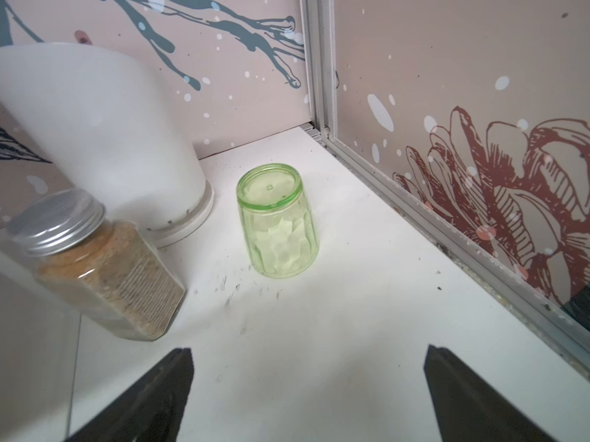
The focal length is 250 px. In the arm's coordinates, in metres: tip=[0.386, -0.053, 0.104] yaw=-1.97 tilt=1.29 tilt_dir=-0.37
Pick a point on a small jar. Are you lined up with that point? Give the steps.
Small jar: pixel (98, 264)
Where the gripper would land if lowered vertically: (320, 419)
Offset right in the image ~ -0.129 m
Offset up in the image ~ 0.056 m
Image right, in the arm's axes = (cos(yaw), sin(yaw)) = (cos(-1.97), sin(-1.97)) = (-0.389, -0.921)
Image up, in the arm's axes = (-sin(yaw), cos(yaw)) = (0.921, -0.389)
Move = offset right * image right + offset up * image up = -0.129 * (-0.389, -0.921) + 0.056 * (0.921, -0.389) = (0.102, 0.097) m
New position = tip + move = (0.386, -0.053) + (0.102, 0.097) = (0.488, 0.044) m
Distance to move = sqrt(0.102**2 + 0.097**2) = 0.141 m
Lined up (within 0.02 m)? 0.141 >= 0.02, so no
